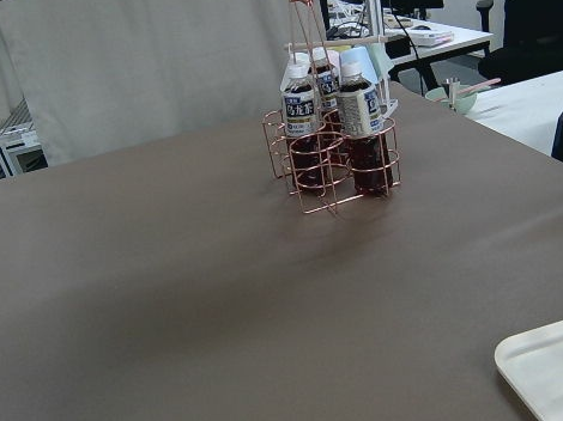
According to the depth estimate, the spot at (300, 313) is 67cm from the camera.
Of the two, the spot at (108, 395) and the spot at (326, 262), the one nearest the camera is the spot at (108, 395).
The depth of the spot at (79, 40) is 184cm.
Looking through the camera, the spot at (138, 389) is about 61cm away.
